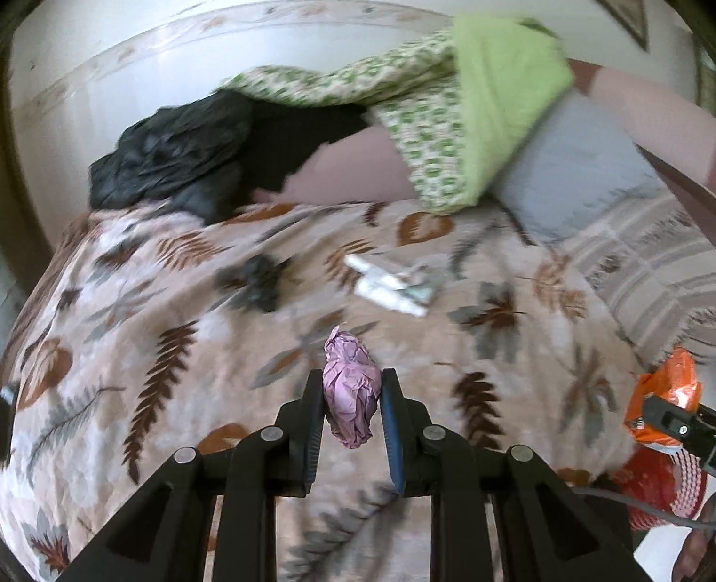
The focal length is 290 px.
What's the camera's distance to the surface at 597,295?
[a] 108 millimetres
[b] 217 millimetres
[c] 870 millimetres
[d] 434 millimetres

[d]

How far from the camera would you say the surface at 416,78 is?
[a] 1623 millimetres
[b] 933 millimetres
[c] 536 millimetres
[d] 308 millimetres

[c]

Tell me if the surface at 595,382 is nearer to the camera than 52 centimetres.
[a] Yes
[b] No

[a]

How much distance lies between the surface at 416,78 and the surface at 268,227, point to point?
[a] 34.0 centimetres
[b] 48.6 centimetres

[b]

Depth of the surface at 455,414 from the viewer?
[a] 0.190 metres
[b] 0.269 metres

[b]

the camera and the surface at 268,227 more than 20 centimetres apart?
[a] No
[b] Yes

[b]

